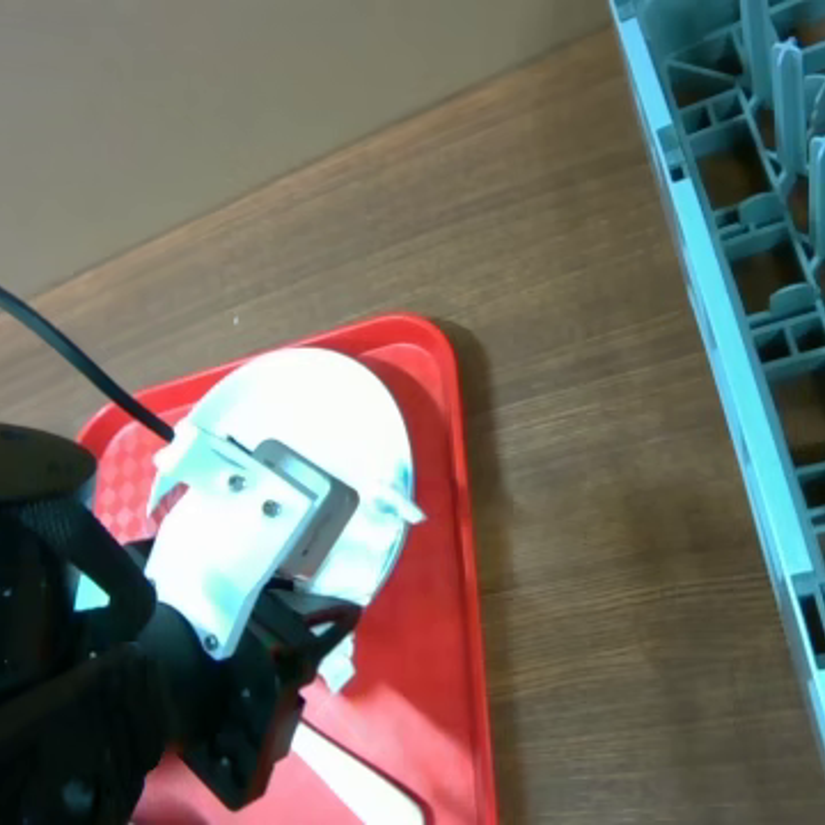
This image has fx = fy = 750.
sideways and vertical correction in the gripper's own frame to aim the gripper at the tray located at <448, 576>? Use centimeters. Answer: Left by 3.2 cm, then down by 16.9 cm.
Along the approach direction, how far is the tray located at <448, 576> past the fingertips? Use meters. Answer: 0.246 m.
